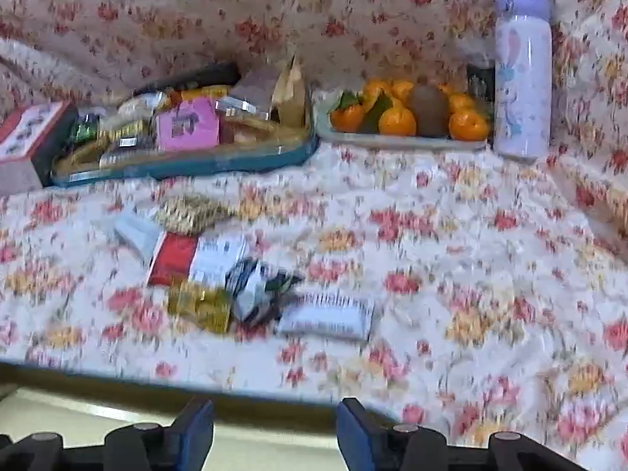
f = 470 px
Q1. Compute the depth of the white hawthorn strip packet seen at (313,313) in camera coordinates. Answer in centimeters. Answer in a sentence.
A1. From the viewpoint of this photo, the white hawthorn strip packet seen at (313,313) is 30 centimeters away.

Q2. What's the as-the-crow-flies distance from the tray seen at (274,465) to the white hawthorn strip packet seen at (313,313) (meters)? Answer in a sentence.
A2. The tray seen at (274,465) and the white hawthorn strip packet seen at (313,313) sit about 0.10 meters from each other.

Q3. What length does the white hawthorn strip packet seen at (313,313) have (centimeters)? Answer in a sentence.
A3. Judging from the image, the white hawthorn strip packet seen at (313,313) is about 6 centimeters long.

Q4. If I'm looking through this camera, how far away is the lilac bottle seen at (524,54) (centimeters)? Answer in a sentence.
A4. The lilac bottle seen at (524,54) has a depth from the camera of 38 centimeters.

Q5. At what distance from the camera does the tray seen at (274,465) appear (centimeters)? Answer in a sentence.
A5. Seen from the camera, the tray seen at (274,465) lies at a depth of 24 centimeters.

